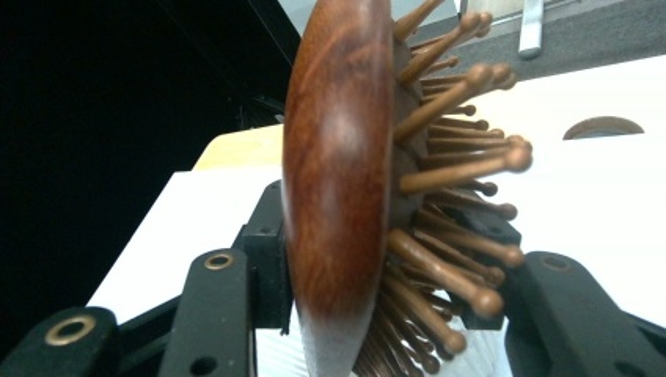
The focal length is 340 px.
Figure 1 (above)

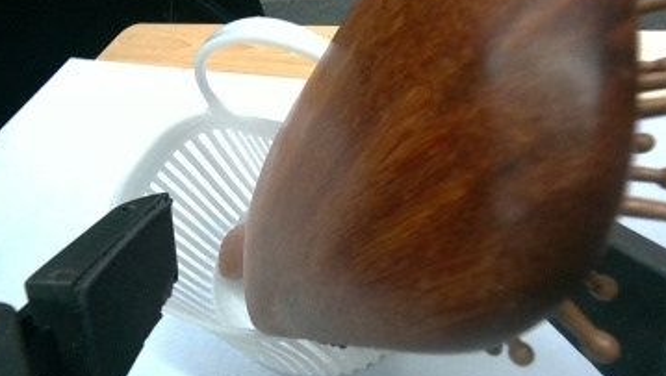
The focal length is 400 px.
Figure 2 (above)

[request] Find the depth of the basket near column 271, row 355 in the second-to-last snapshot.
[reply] Measured from the camera, the basket near column 271, row 355 in the second-to-last snapshot is 26.7 cm away.
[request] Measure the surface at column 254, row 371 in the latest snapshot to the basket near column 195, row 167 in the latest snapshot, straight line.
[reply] The segment joining the surface at column 254, row 371 in the latest snapshot and the basket near column 195, row 167 in the latest snapshot has a length of 11.4 cm.
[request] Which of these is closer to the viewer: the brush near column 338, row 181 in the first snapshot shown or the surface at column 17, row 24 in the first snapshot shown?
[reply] Weighing the brush near column 338, row 181 in the first snapshot shown against the surface at column 17, row 24 in the first snapshot shown for camera distance, the nearer is the brush near column 338, row 181 in the first snapshot shown.
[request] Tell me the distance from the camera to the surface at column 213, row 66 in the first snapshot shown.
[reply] The distance from the camera to the surface at column 213, row 66 in the first snapshot shown is 133.0 cm.
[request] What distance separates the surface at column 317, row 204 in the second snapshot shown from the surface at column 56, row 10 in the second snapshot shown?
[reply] The surface at column 56, row 10 in the second snapshot shown lies at a distance from the surface at column 317, row 204 in the second snapshot shown of about 136.3 cm.
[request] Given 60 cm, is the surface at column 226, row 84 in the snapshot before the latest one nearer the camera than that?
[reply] nope
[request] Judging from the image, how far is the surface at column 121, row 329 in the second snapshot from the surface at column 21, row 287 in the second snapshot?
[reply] A straight line from the surface at column 121, row 329 in the second snapshot to the surface at column 21, row 287 in the second snapshot would be 30.3 cm long.
